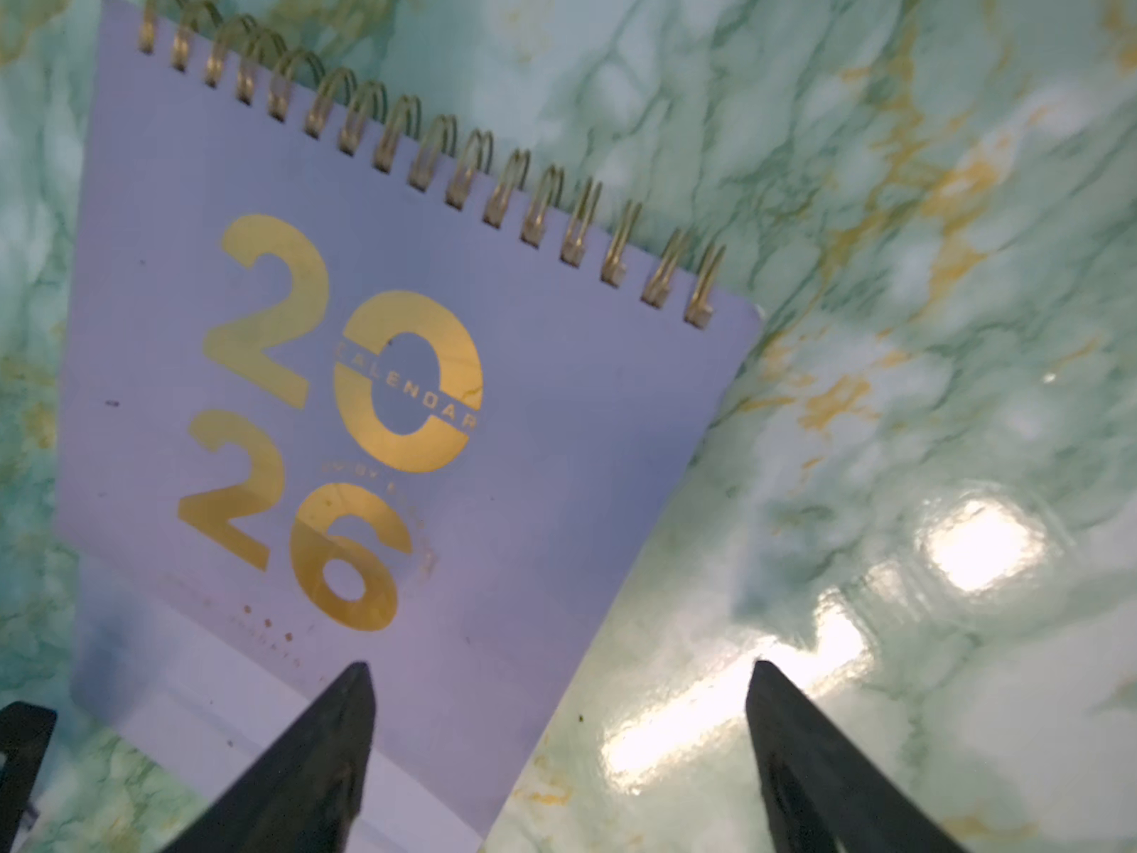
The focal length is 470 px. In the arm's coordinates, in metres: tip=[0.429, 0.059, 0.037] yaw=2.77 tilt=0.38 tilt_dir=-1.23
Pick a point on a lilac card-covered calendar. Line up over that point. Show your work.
Lilac card-covered calendar: pixel (390, 383)
Going straight down, the gripper lands at: (569, 634)
Offset right in the picture: about -0.042 m
Offset up in the picture: about 0.055 m
Picture right, in the arm's axes = (cos(yaw), sin(yaw)) = (cos(2.77), sin(2.77)) = (-0.932, 0.363)
Picture up, in the arm's axes = (-sin(yaw), cos(yaw)) = (-0.363, -0.932)
Move = offset right * picture right + offset up * picture up = -0.042 * (-0.932, 0.363) + 0.055 * (-0.363, -0.932) = (0.019, -0.067) m
Goal = tip + move = (0.429, 0.059) + (0.019, -0.067) = (0.448, -0.008) m
Distance to move = sqrt(0.019^2 + (-0.067)^2) = 0.070 m
Already lined up (within 0.02 m)? 0.070 >= 0.02, so no
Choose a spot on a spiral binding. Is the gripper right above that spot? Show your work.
Spiral binding: pixel (475, 158)
Going straight down, the gripper lands at: (569, 634)
Offset right in the picture: about -0.023 m
Offset up in the picture: about 0.100 m
Picture right, in the arm's axes = (cos(yaw), sin(yaw)) = (cos(2.77), sin(2.77)) = (-0.932, 0.363)
Picture up, in the arm's axes = (-sin(yaw), cos(yaw)) = (-0.363, -0.932)
Move = offset right * picture right + offset up * picture up = -0.023 * (-0.932, 0.363) + 0.100 * (-0.363, -0.932) = (-0.015, -0.102) m
Goal = tip + move = (0.429, 0.059) + (-0.015, -0.102) = (0.414, -0.043) m
Distance to move = sqrt((-0.015)^2 + (-0.102)^2) = 0.103 m
Lined up (within 0.02 m)? 0.103 >= 0.02, so no
